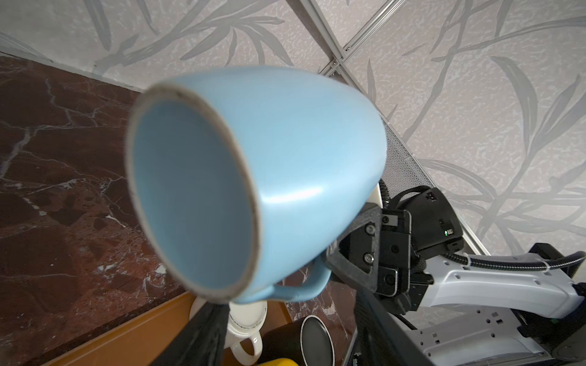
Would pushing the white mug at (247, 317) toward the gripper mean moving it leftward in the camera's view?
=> no
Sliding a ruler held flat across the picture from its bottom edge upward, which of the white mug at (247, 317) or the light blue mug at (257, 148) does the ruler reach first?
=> the white mug
